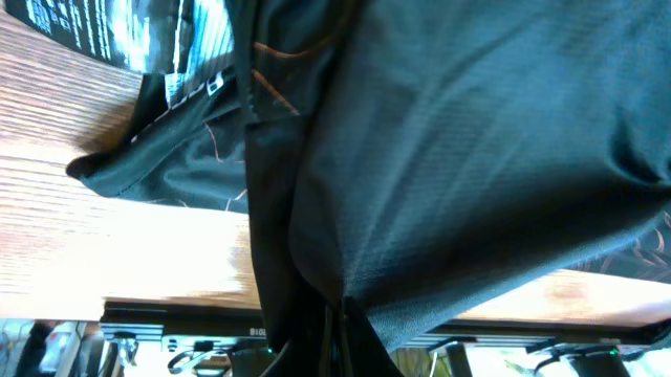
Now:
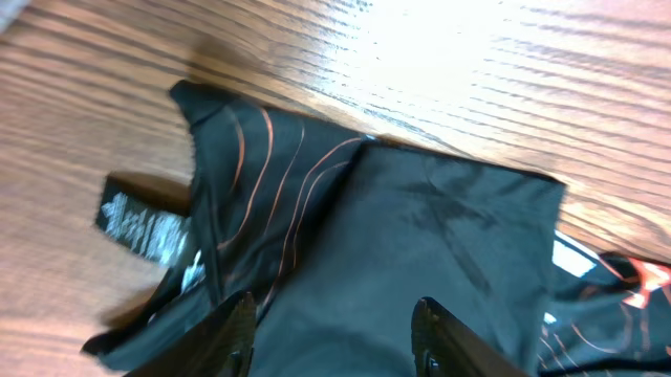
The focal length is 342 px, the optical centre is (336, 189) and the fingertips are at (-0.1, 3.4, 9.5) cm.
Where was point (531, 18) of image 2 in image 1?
out of view
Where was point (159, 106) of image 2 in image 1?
out of view
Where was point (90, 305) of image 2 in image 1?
[62, 126]
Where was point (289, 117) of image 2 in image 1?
out of view
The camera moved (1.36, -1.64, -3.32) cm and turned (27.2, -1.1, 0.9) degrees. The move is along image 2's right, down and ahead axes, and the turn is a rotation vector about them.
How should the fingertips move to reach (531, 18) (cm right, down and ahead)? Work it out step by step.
Match in image 1: out of view, so can't triangulate
Depth by eye ≈ 14.2 cm
Right of the camera = (x - centre x) · depth / focal length = (531 - 336) · 14.2 / 342 = 8.1 cm
Down from the camera = (y - centre y) · depth / focal length = (18 - 189) · 14.2 / 342 = -7.1 cm
From the fingertips = (right, down, depth) - fingertips = (8.1, -7.1, 14.2) - (-0.1, 3.4, 9.5) = (8.2, -10.5, 4.7) cm
Would closing now pinch that exact spot? no
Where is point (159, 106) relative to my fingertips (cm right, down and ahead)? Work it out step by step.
Match in image 1: out of view, so can't triangulate
Depth by eye ≈ 14.5 cm
Right of the camera = (x - centre x) · depth / focal length = (159 - 336) · 14.5 / 342 = -7.5 cm
Down from the camera = (y - centre y) · depth / focal length = (106 - 189) · 14.5 / 342 = -3.5 cm
From the fingertips = (right, down, depth) - fingertips = (-7.5, -3.5, 14.5) - (-0.1, 3.4, 9.5) = (-7.4, -6.9, 5.0) cm
Would closing now pinch that exact spot? no
